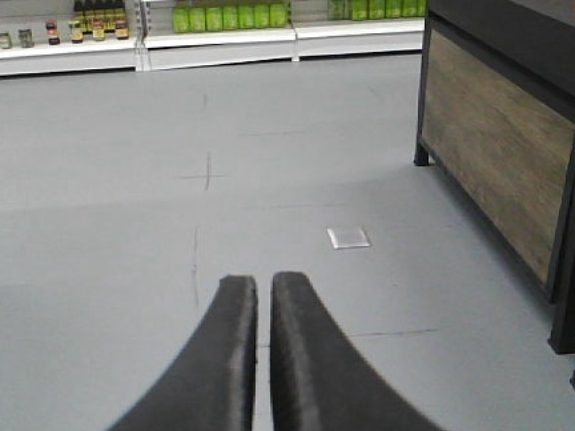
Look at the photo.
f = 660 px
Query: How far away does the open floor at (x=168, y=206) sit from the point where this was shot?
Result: about 2.27 m
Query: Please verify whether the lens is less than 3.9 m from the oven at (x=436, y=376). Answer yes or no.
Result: no oven in this image
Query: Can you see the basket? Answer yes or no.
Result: no
